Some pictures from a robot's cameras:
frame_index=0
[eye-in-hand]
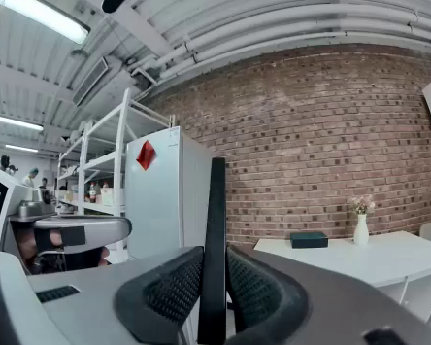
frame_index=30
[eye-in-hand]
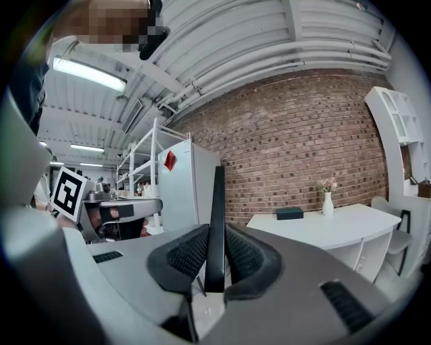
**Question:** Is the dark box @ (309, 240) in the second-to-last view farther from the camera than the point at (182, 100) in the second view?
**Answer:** no

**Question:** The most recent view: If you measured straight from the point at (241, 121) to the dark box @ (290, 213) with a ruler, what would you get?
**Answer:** around 122.2 cm

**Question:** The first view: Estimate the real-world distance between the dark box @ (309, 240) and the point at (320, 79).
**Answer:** around 139.6 cm

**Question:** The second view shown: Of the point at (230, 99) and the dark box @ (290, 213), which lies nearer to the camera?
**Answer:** the dark box @ (290, 213)

